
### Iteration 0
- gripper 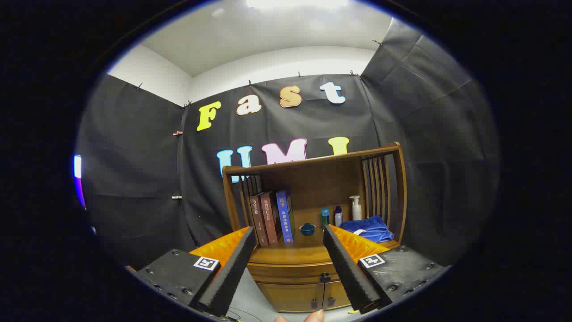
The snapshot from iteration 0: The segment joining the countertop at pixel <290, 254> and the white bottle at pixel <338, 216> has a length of 29.7 centimeters.

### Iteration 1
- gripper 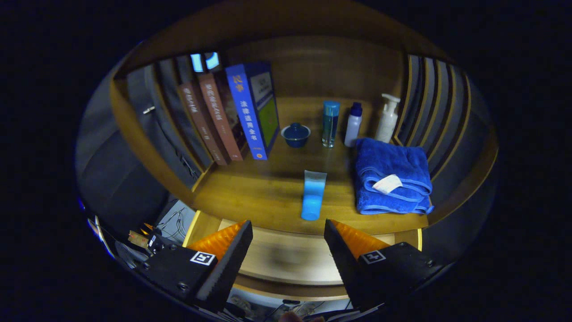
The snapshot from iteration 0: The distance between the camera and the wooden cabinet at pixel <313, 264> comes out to 37.9 centimeters.
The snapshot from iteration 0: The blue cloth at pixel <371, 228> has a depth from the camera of 44.5 centimeters.
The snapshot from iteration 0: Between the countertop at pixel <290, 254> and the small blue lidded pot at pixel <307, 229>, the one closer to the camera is the countertop.
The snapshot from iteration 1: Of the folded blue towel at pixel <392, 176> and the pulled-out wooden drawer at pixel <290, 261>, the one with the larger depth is the pulled-out wooden drawer.
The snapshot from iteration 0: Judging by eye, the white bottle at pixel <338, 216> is 62.3 centimeters from the camera.
